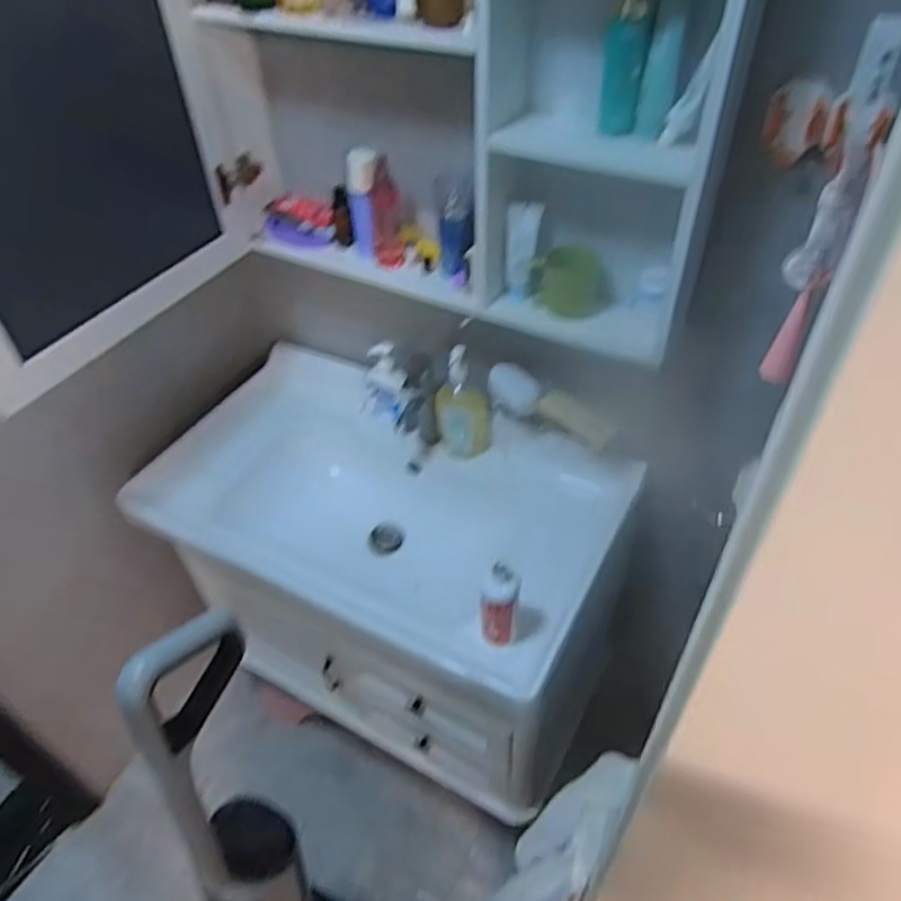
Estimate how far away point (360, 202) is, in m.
1.048
